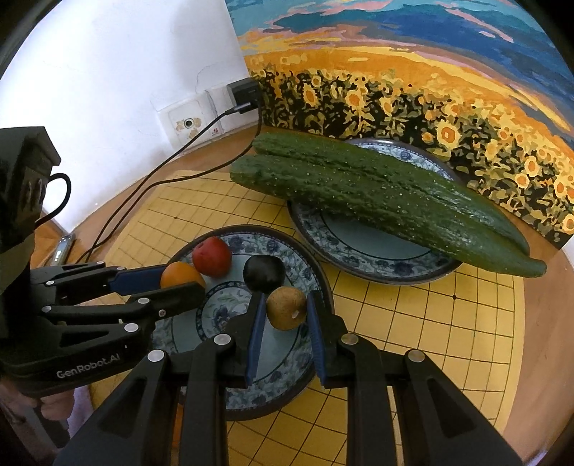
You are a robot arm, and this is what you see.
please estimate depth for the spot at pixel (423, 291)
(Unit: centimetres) 13.7 centimeters
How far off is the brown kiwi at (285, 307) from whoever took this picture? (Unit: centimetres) 12.1 centimeters
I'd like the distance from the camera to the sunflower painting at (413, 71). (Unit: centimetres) 13.6 centimeters
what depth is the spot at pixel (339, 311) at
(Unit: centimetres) 14.3 centimeters
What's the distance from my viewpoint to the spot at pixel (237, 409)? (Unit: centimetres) 10.3 centimeters
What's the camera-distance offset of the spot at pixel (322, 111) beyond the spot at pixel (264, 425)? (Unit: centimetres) 14.3 centimeters
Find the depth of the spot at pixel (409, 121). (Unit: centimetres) 18.4 centimeters
